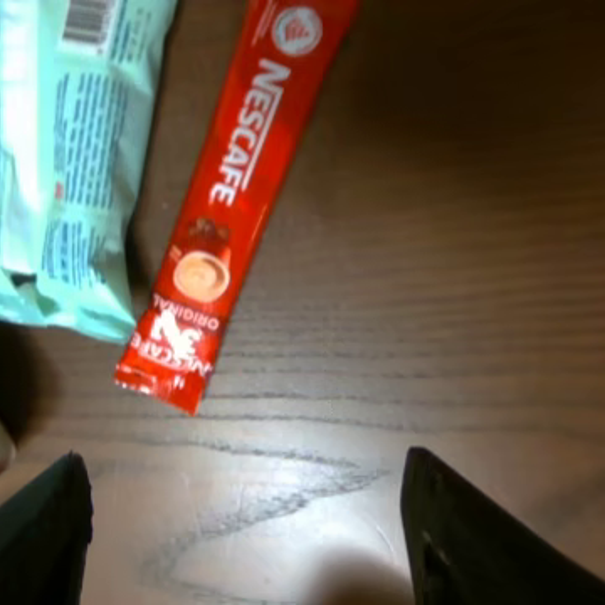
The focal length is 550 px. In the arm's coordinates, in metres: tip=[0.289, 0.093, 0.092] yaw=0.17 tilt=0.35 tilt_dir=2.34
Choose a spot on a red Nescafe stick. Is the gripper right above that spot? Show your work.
Red Nescafe stick: pixel (234, 200)
Going straight down, the gripper lands at: (296, 357)
Offset right in the picture ≈ -0.021 m
Offset up in the picture ≈ 0.055 m
Picture right, in the arm's axes = (cos(yaw), sin(yaw)) = (cos(0.17), sin(0.17)) = (0.986, 0.169)
Picture up, in the arm's axes = (-sin(yaw), cos(yaw)) = (-0.169, 0.986)
Move = offset right × picture right + offset up × picture up = -0.021 × (0.986, 0.169) + 0.055 × (-0.169, 0.986) = (-0.030, 0.051) m
Goal = tip + move = (0.289, 0.093) + (-0.030, 0.051) = (0.259, 0.144) m
Length of the move = √((-0.030)² + 0.051²) = 0.059 m
Lined up (within 0.02 m)? 0.059 ≥ 0.02, so no
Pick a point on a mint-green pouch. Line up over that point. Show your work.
Mint-green pouch: pixel (41, 152)
Going straight down, the gripper lands at: (296, 357)
Offset right in the picture ≈ -0.082 m
Offset up in the picture ≈ 0.070 m
Picture right, in the arm's axes = (cos(yaw), sin(yaw)) = (cos(0.17), sin(0.17)) = (0.986, 0.169)
Picture up, in the arm's axes = (-sin(yaw), cos(yaw)) = (-0.169, 0.986)
Move = offset right × picture right + offset up × picture up = -0.082 × (0.986, 0.169) + 0.070 × (-0.169, 0.986) = (-0.093, 0.055) m
Goal = tip + move = (0.289, 0.093) + (-0.093, 0.055) = (0.196, 0.148) m
Length of the move = √((-0.093)² + 0.055²) = 0.108 m
Lined up before the move (within 0.02 m)? 0.108 ≥ 0.02, so no
